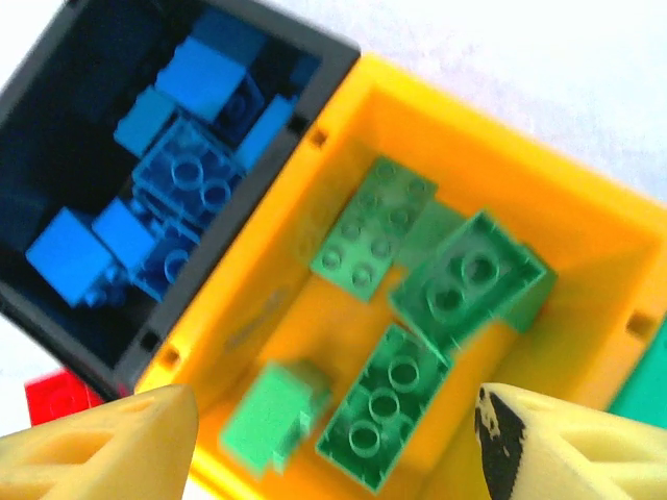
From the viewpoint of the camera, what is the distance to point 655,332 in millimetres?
115

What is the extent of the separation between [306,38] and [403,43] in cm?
10.0

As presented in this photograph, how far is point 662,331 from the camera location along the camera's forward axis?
0.376ft

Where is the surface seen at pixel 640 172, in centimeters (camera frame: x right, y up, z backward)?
(14.9, 3.8, -19.4)

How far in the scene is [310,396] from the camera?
0.142 metres

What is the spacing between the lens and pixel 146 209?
0.199m

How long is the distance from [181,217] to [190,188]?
14 mm

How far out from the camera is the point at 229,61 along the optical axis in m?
0.199

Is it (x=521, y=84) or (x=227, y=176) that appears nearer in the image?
(x=227, y=176)

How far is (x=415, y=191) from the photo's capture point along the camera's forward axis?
18.3 cm

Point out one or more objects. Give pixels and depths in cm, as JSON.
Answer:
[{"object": "small green brick", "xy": [273, 416], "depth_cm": 14.0}, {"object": "orange bin", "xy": [500, 156], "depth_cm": 13.1}, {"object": "black bin", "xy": [210, 266], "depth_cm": 13.8}]

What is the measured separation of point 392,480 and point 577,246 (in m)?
0.132

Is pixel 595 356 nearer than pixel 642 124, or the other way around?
pixel 595 356

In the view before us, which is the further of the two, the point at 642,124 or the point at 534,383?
the point at 642,124

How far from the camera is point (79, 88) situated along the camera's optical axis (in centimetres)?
18.0

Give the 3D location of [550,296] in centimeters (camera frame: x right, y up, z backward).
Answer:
(9.9, -2.0, -18.1)

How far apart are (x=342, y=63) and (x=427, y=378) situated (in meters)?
0.126

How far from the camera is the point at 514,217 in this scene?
0.532ft
